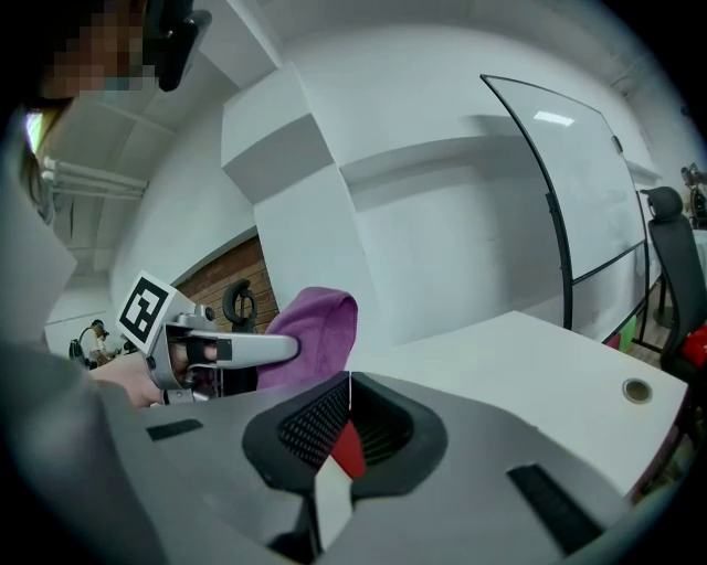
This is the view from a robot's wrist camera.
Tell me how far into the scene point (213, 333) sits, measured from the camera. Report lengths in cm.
12.4 centimeters.
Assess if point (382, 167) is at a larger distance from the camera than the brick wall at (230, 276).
No.
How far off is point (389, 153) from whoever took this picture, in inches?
21.2 inches.
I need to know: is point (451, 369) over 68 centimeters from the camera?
No.
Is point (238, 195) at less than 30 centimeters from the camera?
No.
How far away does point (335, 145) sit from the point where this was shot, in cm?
55.1 centimeters.
